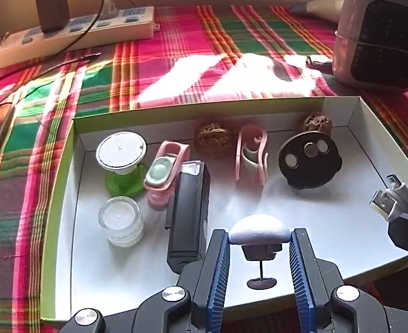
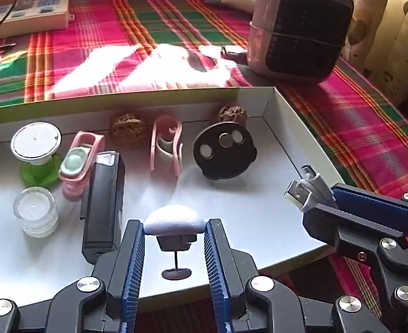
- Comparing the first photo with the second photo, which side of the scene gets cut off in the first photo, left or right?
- Right.
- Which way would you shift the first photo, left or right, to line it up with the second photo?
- Left.
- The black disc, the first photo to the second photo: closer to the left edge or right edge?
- Left edge.
